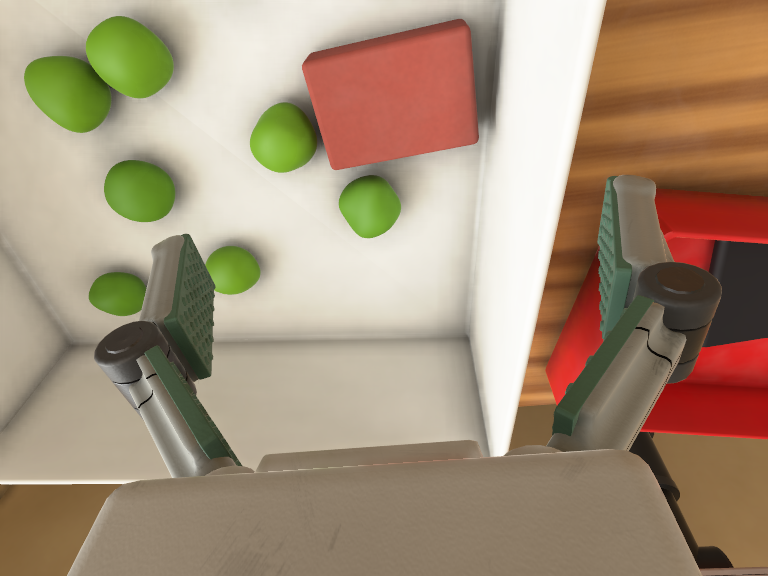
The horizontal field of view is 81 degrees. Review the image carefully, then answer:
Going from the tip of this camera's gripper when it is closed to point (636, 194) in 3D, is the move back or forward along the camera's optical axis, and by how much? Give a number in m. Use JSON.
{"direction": "back", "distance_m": 0.028}

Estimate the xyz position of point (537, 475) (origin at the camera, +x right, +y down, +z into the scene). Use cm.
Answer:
(1.9, 2.4, 5.7)

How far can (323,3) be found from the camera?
1.151 feet

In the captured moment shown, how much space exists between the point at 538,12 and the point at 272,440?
1.407 ft

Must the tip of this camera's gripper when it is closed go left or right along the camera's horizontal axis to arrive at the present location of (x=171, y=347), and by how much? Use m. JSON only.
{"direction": "left", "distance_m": 0.062}

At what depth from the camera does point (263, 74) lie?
0.384 meters

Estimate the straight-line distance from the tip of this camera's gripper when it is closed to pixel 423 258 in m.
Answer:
0.344

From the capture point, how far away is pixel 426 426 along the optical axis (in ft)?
1.538

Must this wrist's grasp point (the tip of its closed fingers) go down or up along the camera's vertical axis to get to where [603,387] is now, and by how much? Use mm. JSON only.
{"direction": "down", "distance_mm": 36}

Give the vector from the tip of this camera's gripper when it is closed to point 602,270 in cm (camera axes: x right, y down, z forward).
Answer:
(6.2, 1.3, -2.4)

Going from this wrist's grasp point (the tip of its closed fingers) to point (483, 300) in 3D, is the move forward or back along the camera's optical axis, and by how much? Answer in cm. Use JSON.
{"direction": "forward", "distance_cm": 29.9}

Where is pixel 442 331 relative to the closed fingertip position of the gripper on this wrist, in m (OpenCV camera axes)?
(0.071, 0.073, 0.410)

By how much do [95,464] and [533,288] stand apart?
0.458 meters

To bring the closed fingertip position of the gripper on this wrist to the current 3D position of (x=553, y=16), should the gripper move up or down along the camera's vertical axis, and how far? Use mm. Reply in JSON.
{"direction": "up", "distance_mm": 119}

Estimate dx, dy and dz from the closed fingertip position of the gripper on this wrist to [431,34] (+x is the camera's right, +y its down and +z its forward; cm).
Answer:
(3.2, -16.7, 17.2)

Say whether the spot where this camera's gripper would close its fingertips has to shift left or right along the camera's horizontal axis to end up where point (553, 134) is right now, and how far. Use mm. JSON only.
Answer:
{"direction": "right", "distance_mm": 85}

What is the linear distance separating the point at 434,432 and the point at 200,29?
422 millimetres

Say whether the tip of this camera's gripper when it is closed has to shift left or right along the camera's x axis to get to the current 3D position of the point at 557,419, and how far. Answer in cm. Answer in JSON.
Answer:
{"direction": "right", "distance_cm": 2.8}

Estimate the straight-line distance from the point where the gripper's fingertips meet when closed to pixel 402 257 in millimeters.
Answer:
342

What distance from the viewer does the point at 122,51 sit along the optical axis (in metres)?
0.334
